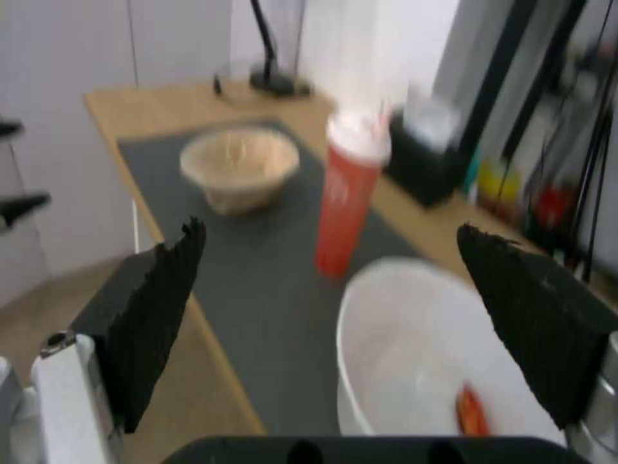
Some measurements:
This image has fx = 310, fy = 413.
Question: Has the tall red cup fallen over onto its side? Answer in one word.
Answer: No

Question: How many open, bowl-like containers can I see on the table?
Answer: Two containers

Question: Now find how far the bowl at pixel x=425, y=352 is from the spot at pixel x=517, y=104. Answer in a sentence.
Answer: The distance from the spot at pixel x=517, y=104 to the bowl at pixel x=425, y=352 is 41.5 in.

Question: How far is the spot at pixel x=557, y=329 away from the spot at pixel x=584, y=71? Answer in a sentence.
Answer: Measured in 3D, the distance from the spot at pixel x=557, y=329 to the spot at pixel x=584, y=71 is 90.7 in.

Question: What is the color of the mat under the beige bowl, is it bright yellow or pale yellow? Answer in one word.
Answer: Grey

